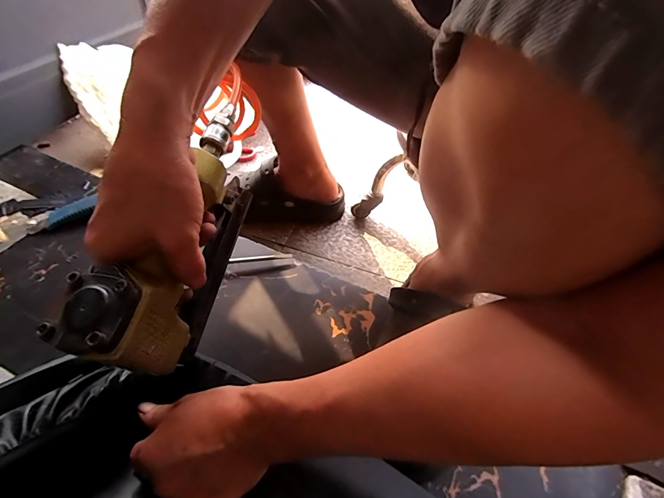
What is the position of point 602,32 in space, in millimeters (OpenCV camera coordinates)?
(49, -39, 64)

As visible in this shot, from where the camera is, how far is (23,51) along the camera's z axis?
0.60 m

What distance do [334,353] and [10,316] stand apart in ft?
1.27

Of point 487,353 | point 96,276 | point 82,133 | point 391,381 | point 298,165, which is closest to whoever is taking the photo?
point 487,353

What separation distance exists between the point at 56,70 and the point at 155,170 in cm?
64.4

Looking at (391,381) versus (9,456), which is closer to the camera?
(391,381)

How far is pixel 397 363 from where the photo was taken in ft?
0.64

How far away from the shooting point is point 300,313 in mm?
447

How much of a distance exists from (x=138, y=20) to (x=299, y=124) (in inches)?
19.95

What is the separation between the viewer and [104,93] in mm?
669

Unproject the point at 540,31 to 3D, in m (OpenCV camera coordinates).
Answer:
(0.041, -0.043, 0.070)

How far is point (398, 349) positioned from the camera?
0.678 feet

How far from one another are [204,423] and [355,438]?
12.1 centimetres

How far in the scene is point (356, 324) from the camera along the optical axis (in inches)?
17.46

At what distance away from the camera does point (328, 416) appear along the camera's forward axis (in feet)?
0.69

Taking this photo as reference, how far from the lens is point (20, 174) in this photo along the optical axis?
23.29 inches

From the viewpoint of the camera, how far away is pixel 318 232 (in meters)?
0.63

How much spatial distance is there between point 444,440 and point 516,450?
0.03 m

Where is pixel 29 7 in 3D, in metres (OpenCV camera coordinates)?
(-0.500, -0.398, 0.587)

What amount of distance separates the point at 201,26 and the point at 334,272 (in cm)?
40.5

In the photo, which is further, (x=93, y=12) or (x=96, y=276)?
(x=93, y=12)

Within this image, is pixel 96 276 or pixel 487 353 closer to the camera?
pixel 487 353

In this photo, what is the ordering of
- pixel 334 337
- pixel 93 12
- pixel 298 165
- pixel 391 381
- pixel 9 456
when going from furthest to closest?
pixel 93 12 → pixel 298 165 → pixel 334 337 → pixel 9 456 → pixel 391 381
